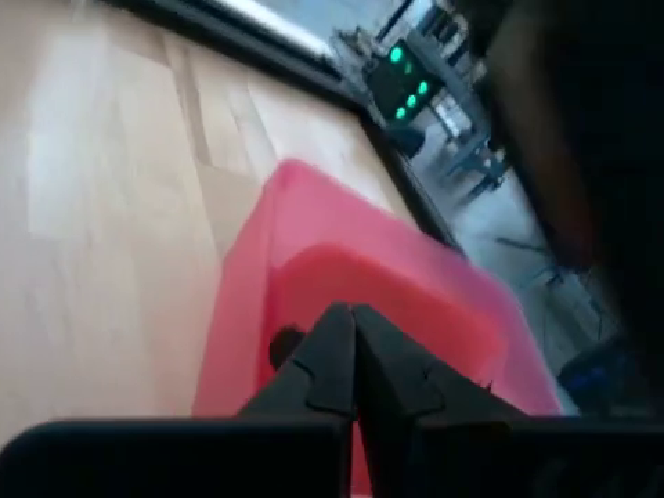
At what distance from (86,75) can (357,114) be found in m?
0.32

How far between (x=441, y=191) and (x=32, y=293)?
3.13m

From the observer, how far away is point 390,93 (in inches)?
135.35

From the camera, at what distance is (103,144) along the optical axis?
249 mm

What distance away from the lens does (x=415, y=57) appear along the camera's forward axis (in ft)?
10.84

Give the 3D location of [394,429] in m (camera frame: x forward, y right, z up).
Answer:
(0.069, 0.010, -0.028)

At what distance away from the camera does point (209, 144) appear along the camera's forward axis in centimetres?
31.6

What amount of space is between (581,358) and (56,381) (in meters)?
2.62

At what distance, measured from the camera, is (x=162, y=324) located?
0.667 feet

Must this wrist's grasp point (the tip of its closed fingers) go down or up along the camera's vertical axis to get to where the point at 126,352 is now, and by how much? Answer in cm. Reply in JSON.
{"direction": "down", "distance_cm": 2.5}

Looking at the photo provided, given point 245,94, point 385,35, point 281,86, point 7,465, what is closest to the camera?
point 7,465

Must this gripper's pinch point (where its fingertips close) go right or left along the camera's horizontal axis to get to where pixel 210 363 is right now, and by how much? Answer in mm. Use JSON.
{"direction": "left", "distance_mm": 58}

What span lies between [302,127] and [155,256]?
0.24 meters

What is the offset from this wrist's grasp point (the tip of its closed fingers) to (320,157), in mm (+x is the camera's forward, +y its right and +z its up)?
(305, -17, 103)

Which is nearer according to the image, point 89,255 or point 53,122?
point 89,255

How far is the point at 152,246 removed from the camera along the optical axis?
228 millimetres

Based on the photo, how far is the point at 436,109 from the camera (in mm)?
3597

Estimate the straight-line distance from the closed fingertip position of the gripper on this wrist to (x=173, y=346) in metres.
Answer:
0.12

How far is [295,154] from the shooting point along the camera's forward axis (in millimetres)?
389

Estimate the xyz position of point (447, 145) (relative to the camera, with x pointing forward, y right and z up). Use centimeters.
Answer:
(362.8, 91.4, 82.1)

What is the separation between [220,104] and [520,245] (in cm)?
340.3

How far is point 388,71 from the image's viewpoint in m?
3.48

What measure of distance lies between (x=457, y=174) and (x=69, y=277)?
11.807ft

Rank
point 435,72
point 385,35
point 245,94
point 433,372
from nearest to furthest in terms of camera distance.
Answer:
point 433,372
point 245,94
point 435,72
point 385,35

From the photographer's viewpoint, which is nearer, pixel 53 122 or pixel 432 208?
pixel 53 122

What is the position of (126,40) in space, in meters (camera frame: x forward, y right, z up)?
(0.331, -0.156, 0.158)
